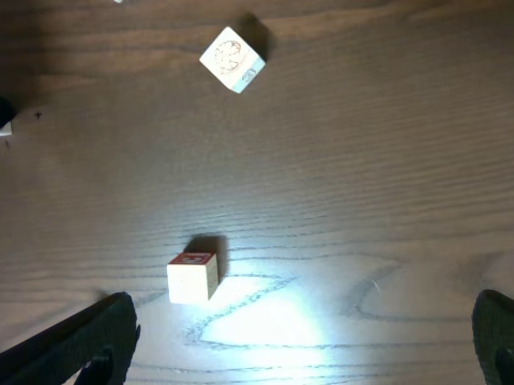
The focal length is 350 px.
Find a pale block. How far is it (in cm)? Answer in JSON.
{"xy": [193, 266], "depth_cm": 25.5}
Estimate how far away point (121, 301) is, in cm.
9.1
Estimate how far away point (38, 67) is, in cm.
27.6
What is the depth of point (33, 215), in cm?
29.4
